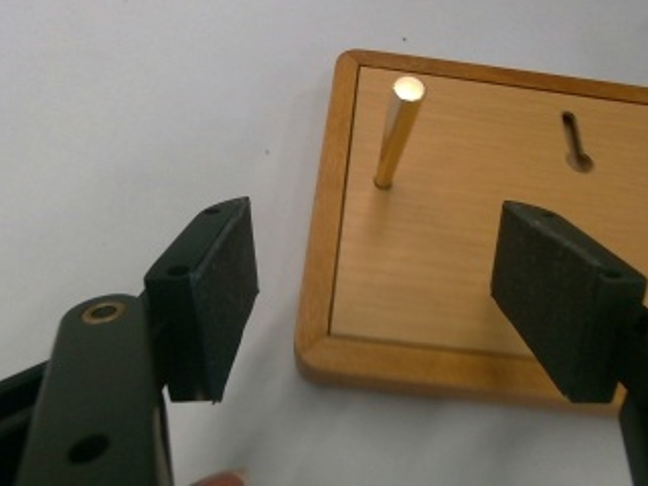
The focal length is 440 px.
1. From this vantage point, how far off is the point at (233, 144) (centimeters)? Leave out the unit.
16.9
2. i need the depth for the point at (543, 278)
Use centimeters. Leave out the unit.
8.6
3. Let me check the distance from the point at (545, 219) to the point at (549, 201). Use centimeters. Leave out the unit.
5.1
